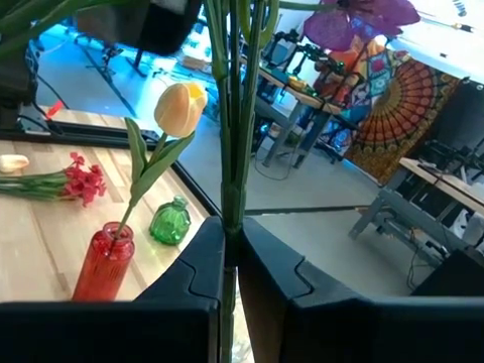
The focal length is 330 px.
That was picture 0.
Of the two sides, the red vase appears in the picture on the left.
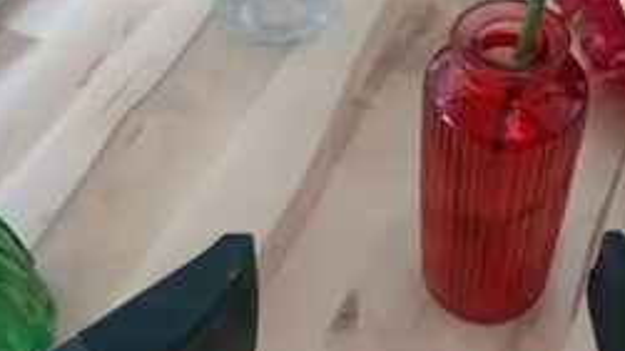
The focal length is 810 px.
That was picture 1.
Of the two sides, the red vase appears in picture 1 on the right.
